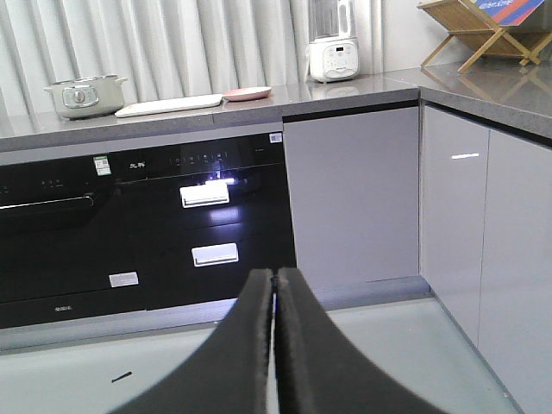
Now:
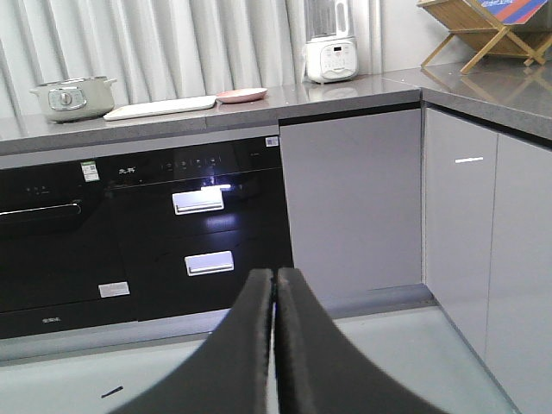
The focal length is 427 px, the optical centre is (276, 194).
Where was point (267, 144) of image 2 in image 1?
[271, 140]
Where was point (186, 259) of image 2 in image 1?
[193, 250]
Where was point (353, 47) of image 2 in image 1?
[354, 47]
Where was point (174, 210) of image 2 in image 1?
[182, 204]
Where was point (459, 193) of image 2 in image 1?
[454, 187]
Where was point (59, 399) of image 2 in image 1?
[72, 384]
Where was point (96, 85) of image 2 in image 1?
[107, 84]
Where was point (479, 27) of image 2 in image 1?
[477, 28]
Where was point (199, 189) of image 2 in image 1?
[206, 183]
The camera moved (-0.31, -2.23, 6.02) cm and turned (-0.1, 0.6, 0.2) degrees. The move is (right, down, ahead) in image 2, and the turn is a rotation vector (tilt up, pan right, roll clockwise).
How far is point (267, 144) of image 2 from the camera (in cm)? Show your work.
Same point in image 1: (271, 140)
Lens distortion: small
Without the rotation = (271, 140) rotated by (0.1, -0.6, -0.2) degrees = (266, 139)
Shift in y = 139 - 144 = -5 px, too small to triangulate
Depth ≈ 139.2 cm
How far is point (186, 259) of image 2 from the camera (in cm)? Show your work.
Same point in image 1: (193, 250)
Lens distortion: small
Without the rotation = (193, 250) rotated by (0.1, -0.6, -0.2) degrees = (189, 250)
Shift in y = 250 - 259 = -9 px, too small to triangulate
Depth ≈ 151.6 cm
